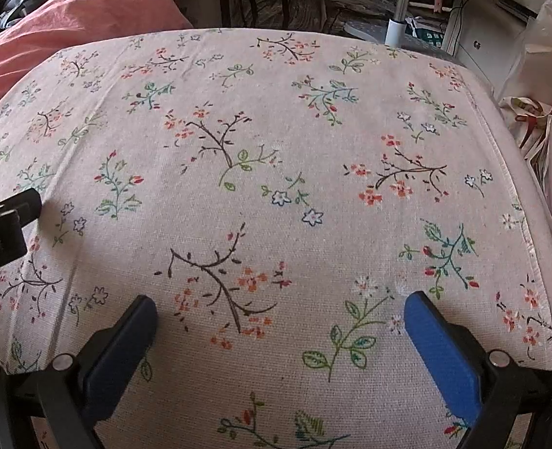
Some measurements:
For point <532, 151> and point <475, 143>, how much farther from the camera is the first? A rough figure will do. 0.38 m
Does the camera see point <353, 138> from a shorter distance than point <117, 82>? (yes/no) yes
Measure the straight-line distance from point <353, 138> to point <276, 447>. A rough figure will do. 0.15 m
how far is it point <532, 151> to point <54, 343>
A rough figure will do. 0.90 m
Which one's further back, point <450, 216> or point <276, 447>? point <450, 216>
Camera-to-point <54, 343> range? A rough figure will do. 0.10 m
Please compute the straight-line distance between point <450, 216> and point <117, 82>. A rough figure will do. 0.25 m
